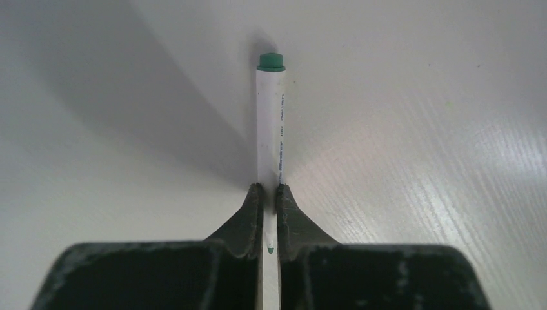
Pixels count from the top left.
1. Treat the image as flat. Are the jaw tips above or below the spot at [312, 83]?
below
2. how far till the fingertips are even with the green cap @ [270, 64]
2.4 cm
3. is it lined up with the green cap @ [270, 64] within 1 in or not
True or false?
false
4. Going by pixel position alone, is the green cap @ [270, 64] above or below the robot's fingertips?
above
